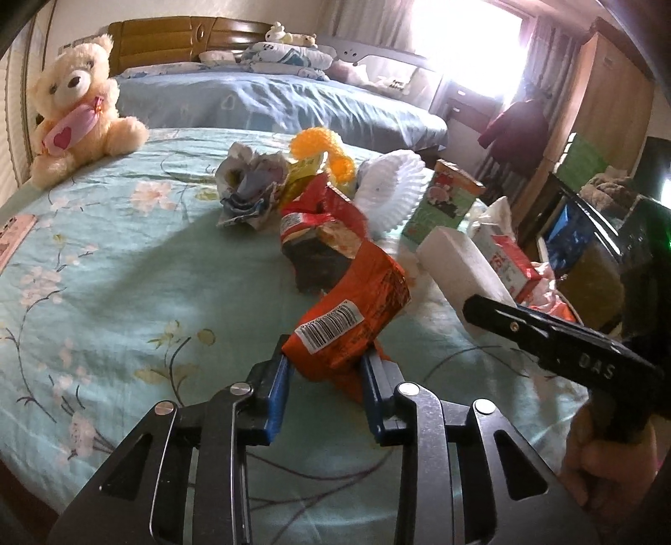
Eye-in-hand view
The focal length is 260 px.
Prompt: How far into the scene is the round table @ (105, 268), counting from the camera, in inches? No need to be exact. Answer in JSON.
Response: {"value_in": 6}

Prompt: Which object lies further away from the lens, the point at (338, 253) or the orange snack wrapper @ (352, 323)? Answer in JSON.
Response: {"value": "point at (338, 253)"}

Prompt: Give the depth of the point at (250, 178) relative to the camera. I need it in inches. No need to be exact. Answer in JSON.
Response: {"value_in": 7}

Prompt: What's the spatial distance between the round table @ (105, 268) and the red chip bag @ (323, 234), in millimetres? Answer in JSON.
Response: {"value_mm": 163}

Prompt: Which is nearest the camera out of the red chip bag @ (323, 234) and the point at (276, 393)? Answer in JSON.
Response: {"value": "point at (276, 393)"}

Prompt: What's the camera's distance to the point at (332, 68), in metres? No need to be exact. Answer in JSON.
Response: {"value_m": 1.79}

